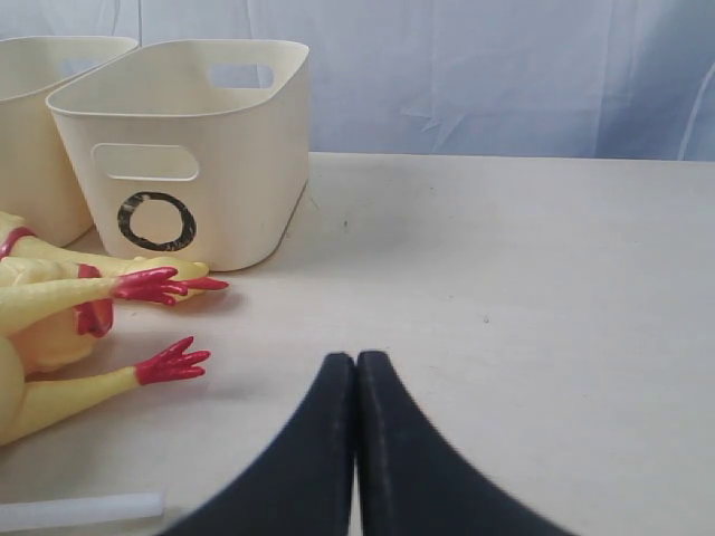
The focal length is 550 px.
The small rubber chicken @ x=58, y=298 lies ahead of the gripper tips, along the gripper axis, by 7.5 in.
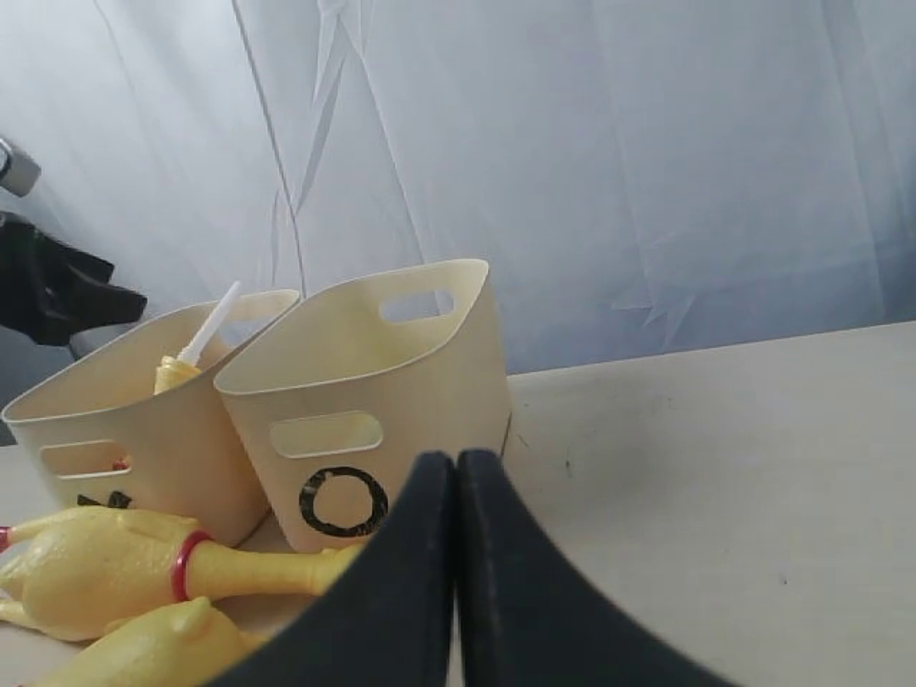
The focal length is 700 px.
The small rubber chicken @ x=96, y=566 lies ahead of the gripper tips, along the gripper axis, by 10.7 in.
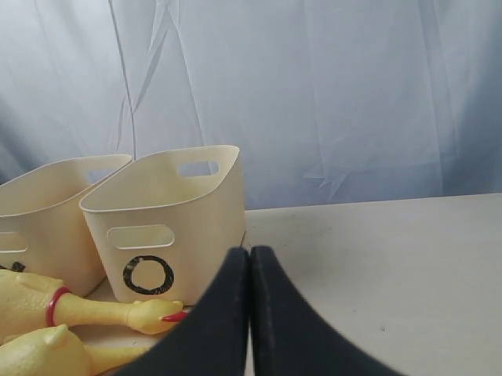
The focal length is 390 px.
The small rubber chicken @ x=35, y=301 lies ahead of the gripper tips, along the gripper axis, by 10.4 in.
